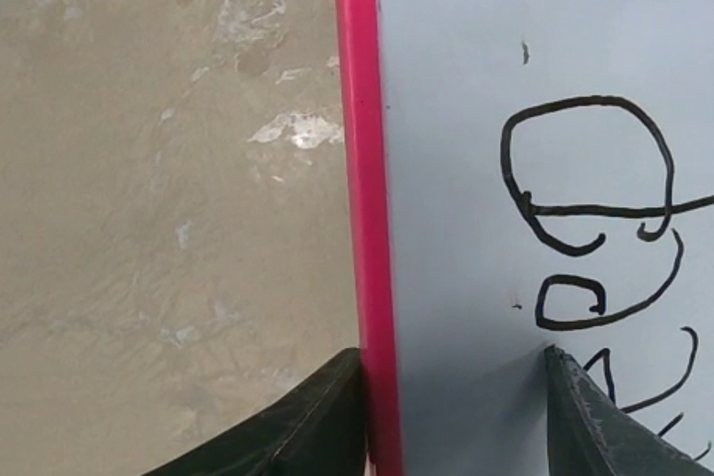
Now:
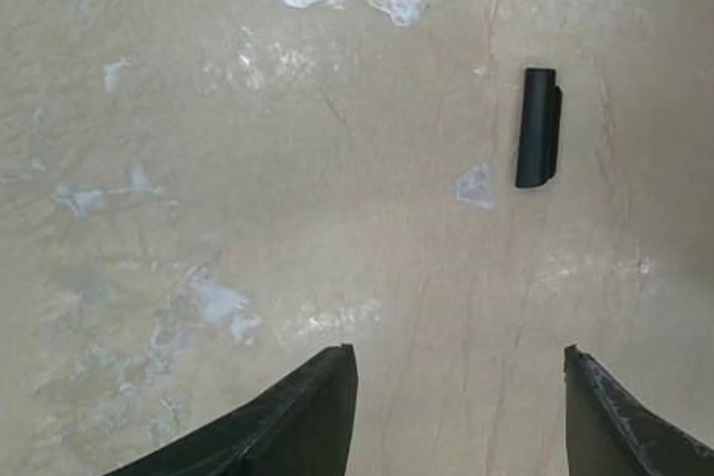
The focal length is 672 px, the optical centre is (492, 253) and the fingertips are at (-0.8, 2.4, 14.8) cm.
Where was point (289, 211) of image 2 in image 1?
[340, 309]
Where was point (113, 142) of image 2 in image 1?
[194, 286]
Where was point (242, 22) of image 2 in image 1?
[271, 172]
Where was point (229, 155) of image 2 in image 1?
[285, 275]
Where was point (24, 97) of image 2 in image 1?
[124, 267]
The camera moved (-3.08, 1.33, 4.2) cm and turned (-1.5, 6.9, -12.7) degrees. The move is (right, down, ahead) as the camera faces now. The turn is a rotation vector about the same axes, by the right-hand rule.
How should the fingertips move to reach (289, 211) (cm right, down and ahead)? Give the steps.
Same point in image 1: (340, 309)
Lens distortion: small
With the camera's turn undone = (340, 309) rotated by (1.5, -6.9, 12.7) degrees = (246, 248)
Parallax in x = 246 - 289 = -43 px
Pixels from centre = 246 - 492 = -246 px
Depth = (focal length * move right - pixels from centre * move ahead) / parallax = (672 * (-3.08) - (-246) * 4.2) / (-43) = (-2069.76 - (-1033.2)) / (-43) = -1036.56 / (-43) = 24.1 cm
Right of the camera = (x - centre x) * depth / focal length = (289 - 492) * 24.1 / 672 = -7.3 cm
Down from the camera = (y - centre y) * depth / focal length = (211 - 253) * 24.1 / 672 = -1.5 cm
From the fingertips = (right, down, depth) - fingertips = (-7.3, -1.5, 24.1) - (-0.8, 2.4, 14.8) = (-6.5, -3.9, 9.3) cm
Is that point where the fingertips would close? no
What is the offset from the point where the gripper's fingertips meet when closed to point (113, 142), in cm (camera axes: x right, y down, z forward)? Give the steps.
Same point in image 1: (194, 286)
Lens distortion: small
With the camera's turn undone = (194, 286) rotated by (1.5, -6.9, 12.7) degrees = (94, 190)
Parallax in y = 190 - 142 = 48 px
Pixels from centre = 190 - 253 = -63 px
Depth = (focal length * move down - pixels from centre * move ahead) / parallax = (672 * 1.33 - (-63) * 4.2) / 48 = (893.76 - (-264.6)) / 48 = 1158.36 / 48 = 24.1 cm
Right of the camera: about -13.7 cm
Down from the camera: about -4.0 cm
From the fingertips = (right, down, depth) - fingertips = (-13.7, -4.0, 24.1) - (-0.8, 2.4, 14.8) = (-12.9, -6.4, 9.3) cm
Is that point where the fingertips would close? no
